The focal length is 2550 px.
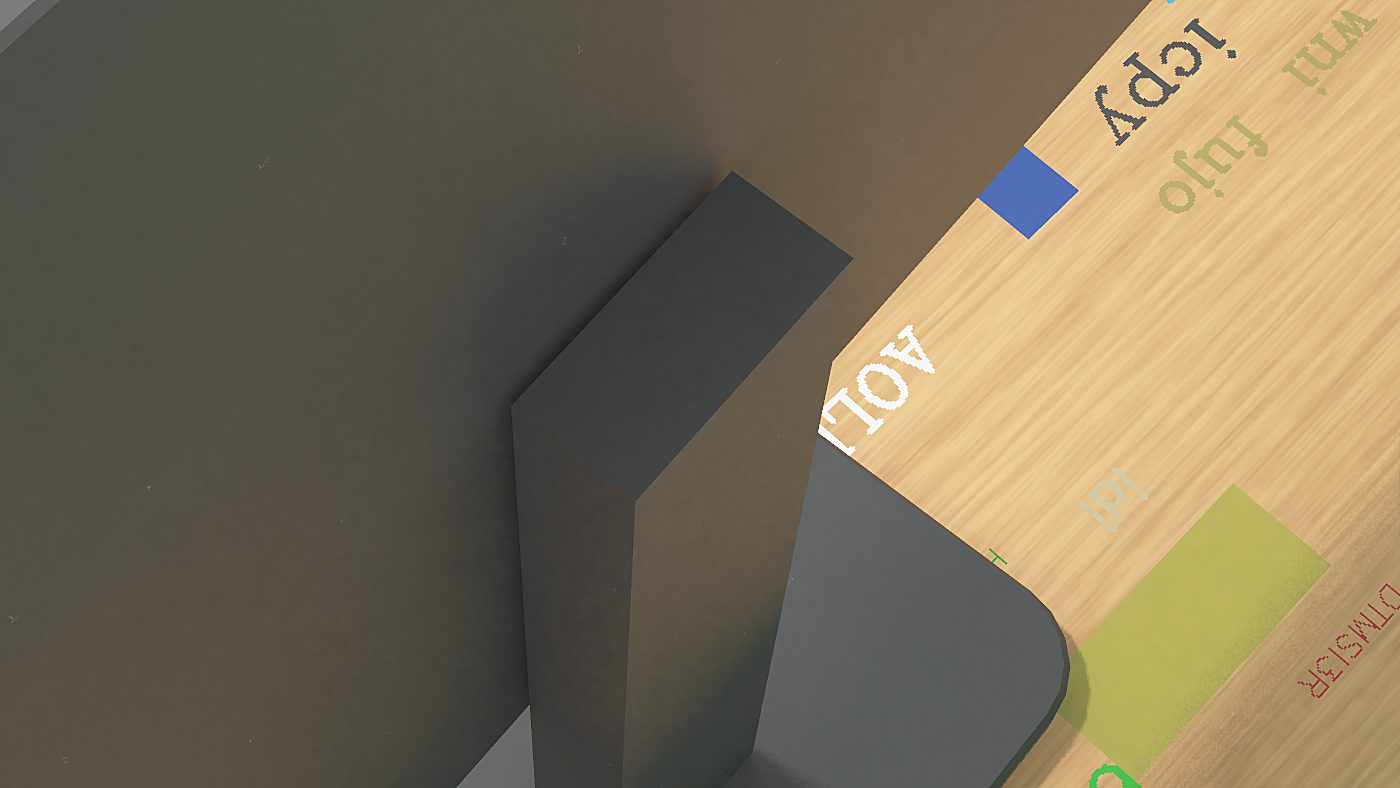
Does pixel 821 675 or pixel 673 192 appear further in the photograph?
pixel 821 675

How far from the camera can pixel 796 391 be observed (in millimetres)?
435

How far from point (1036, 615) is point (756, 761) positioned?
85mm

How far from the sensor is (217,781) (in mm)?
396

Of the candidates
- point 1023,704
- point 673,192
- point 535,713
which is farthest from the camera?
point 1023,704

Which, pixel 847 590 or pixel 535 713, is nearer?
pixel 535 713

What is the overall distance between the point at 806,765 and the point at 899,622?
4.7cm

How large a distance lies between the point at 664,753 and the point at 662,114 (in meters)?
0.210

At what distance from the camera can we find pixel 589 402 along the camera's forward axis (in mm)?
396

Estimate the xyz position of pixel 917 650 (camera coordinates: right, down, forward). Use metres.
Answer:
(0.057, 0.067, 0.667)

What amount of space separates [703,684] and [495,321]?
0.598 ft

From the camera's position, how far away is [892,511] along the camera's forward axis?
68.3 centimetres

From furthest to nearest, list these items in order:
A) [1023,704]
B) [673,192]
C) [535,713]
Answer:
1. [1023,704]
2. [535,713]
3. [673,192]

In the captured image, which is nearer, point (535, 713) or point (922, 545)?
point (535, 713)

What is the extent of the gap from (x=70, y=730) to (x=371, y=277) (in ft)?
0.236

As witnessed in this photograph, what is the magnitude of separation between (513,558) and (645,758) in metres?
0.092

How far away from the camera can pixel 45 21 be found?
22.4 cm

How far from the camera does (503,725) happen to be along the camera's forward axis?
1.739ft

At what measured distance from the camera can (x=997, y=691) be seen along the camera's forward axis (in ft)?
2.176

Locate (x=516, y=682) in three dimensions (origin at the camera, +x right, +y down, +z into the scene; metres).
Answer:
(-0.037, 0.058, 0.516)

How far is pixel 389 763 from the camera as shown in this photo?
0.474 meters

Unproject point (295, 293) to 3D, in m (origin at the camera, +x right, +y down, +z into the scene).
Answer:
(-0.048, -0.012, 0.305)

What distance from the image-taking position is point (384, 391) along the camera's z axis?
0.350 m
